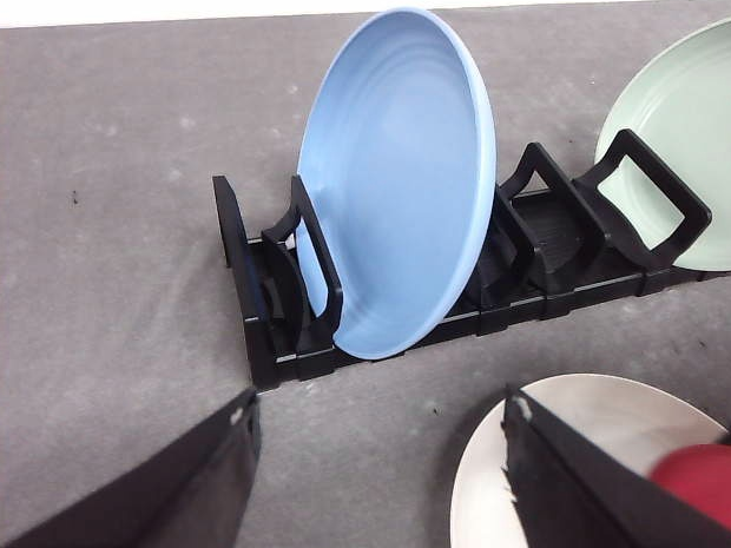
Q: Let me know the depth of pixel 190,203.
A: 446 mm.
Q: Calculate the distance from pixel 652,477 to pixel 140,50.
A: 606 mm.
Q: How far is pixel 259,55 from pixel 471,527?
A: 519 mm.
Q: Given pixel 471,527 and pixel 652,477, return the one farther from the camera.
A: Pixel 471,527.
